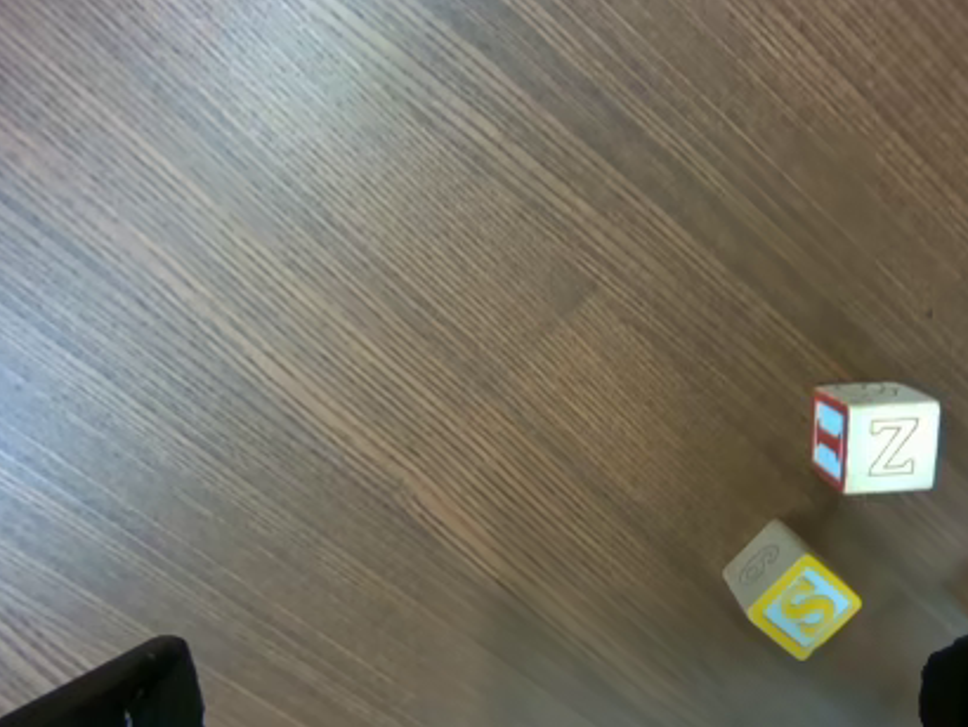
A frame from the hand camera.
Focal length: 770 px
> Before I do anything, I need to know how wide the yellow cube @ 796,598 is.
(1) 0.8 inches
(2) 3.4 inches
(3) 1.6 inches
3
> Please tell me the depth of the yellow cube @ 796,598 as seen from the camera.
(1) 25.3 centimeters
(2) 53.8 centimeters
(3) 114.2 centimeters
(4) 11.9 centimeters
1
